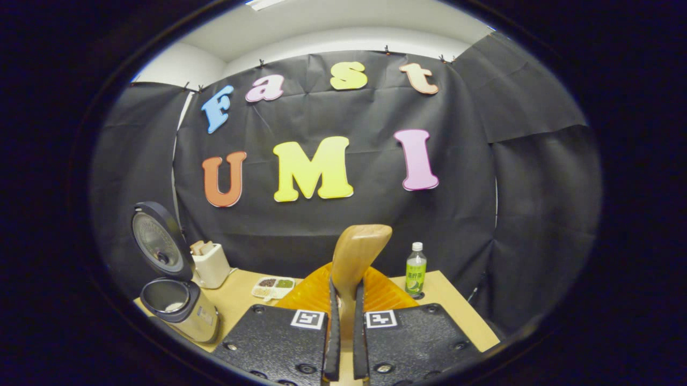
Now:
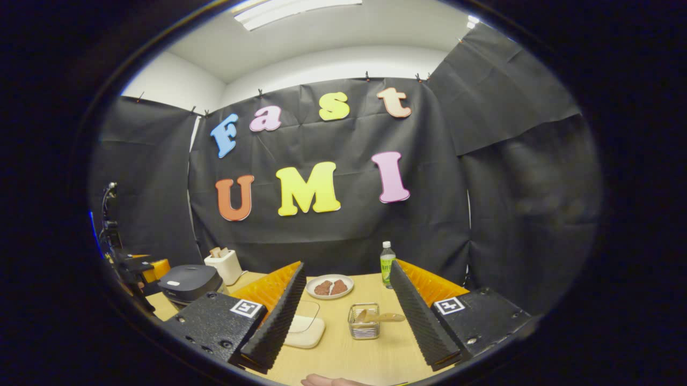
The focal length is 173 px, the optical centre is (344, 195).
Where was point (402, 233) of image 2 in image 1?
[425, 228]
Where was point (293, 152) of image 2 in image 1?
[295, 124]
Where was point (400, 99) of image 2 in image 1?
[426, 76]
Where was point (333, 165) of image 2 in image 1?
[345, 140]
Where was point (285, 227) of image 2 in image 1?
[282, 215]
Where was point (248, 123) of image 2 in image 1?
[244, 94]
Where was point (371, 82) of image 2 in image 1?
[391, 56]
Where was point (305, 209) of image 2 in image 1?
[308, 194]
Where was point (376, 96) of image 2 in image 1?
[398, 69]
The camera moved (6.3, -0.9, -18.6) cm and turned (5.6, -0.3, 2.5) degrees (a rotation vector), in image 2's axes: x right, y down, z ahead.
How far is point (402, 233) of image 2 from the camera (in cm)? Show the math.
Same point in image 1: (425, 228)
Lens distortion: too large to triangulate
Depth by eye ≈ 87.1 cm
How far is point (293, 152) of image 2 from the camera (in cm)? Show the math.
Same point in image 1: (295, 124)
Lens distortion: too large to triangulate
Depth by eye ≈ 94.1 cm
